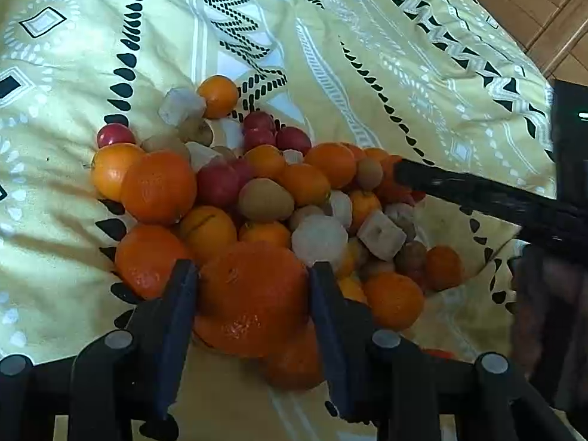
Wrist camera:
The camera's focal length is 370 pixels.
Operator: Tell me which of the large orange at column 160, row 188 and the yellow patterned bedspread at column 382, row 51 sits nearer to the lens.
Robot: The large orange
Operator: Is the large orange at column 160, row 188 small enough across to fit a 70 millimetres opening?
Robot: Yes
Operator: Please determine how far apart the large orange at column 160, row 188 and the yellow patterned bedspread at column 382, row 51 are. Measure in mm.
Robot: Roughly 507 millimetres
